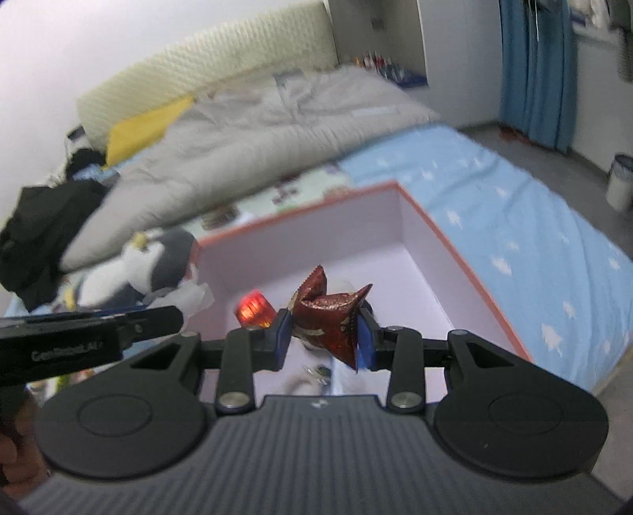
Given pixel [139, 259] and the box near [432, 254], the farther one from the lens is pixel [139, 259].
The dark red foil packet near [330, 321] lies at roughly 0.137 meters from the camera.
The image puts pixel [381, 21] at a depth of 1.604 meters.
The distance from the camera to pixel [510, 107] is 1.731 meters.
Depth-wise, pixel [530, 82] exceeds pixel [142, 166] by 0.526 meters.
The distance between the camera and pixel [478, 262] comes out to 0.403 meters.
The camera is separated from pixel [279, 72] by 1.647 meters.
